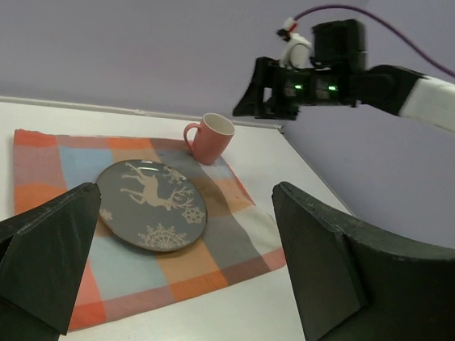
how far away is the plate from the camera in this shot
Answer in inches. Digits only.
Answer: 22.7
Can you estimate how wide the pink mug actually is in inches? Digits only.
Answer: 4.5
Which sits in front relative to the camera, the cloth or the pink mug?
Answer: cloth
